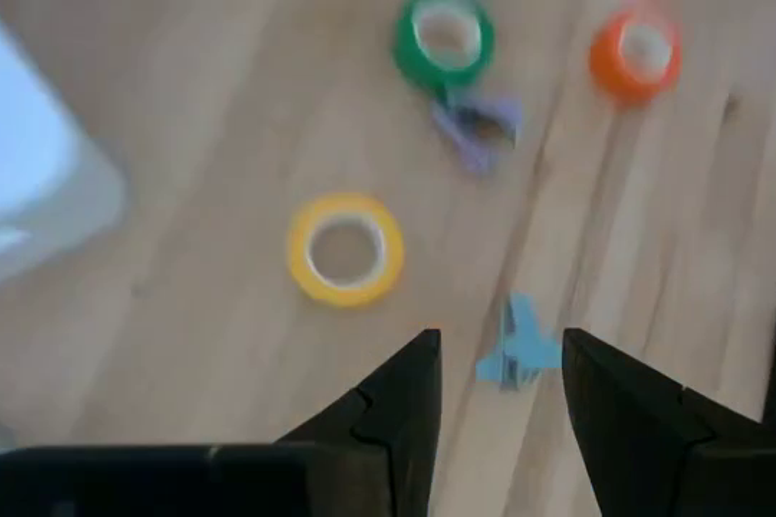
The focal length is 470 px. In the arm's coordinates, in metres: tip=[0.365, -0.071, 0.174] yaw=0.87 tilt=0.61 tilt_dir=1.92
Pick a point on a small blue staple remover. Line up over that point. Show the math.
Small blue staple remover: at (512, 345)
Going straight down, the gripper lands at: (377, 344)
Offset right in the picture ≈ 0.066 m
Offset up in the picture ≈ -0.001 m
Picture right, in the arm's axes = (cos(yaw), sin(yaw)) = (cos(0.87), sin(0.87)) = (0.645, 0.764)
Picture up, in the arm's axes = (-sin(yaw), cos(yaw)) = (-0.764, 0.645)
Move = offset right × picture right + offset up × picture up = 0.066 × (0.645, 0.764) + (-0.001) × (-0.764, 0.645) = (0.043, 0.050) m
Goal = tip + move = (0.365, -0.071) + (0.043, 0.050) = (0.408, -0.021) m
Length of the move = √(0.043² + 0.050²) = 0.066 m
Lined up before the move (within 0.02 m)? 0.066 ≥ 0.02, so no
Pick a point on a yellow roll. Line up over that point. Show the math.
Yellow roll: at (345, 250)
Going straight down, the gripper lands at: (377, 344)
Offset right in the picture ≈ -0.021 m
Offset up in the picture ≈ 0.054 m
Picture right, in the arm's axes = (cos(yaw), sin(yaw)) = (cos(0.87), sin(0.87)) = (0.645, 0.764)
Picture up, in the arm's axes = (-sin(yaw), cos(yaw)) = (-0.764, 0.645)
Move = offset right × picture right + offset up × picture up = -0.021 × (0.645, 0.764) + 0.054 × (-0.764, 0.645) = (-0.055, 0.019) m
Goal = tip + move = (0.365, -0.071) + (-0.055, 0.019) = (0.310, -0.052) m
Length of the move = √((-0.055)² + 0.019²) = 0.058 m
Lined up before the move (within 0.02 m)? 0.058 ≥ 0.02, so no
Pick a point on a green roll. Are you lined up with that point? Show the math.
Green roll: at (443, 42)
Going straight down, the gripper lands at: (377, 344)
Offset right in the picture ≈ 0.031 m
Offset up in the picture ≈ 0.184 m
Picture right, in the arm's axes = (cos(yaw), sin(yaw)) = (cos(0.87), sin(0.87)) = (0.645, 0.764)
Picture up, in the arm's axes = (-sin(yaw), cos(yaw)) = (-0.764, 0.645)
Move = offset right × picture right + offset up × picture up = 0.031 × (0.645, 0.764) + 0.184 × (-0.764, 0.645) = (-0.121, 0.142) m
Goal = tip + move = (0.365, -0.071) + (-0.121, 0.142) = (0.244, 0.071) m
Length of the move = √((-0.121)² + 0.142²) = 0.187 m
Lined up (within 0.02 m)? 0.187 ≥ 0.02, so no
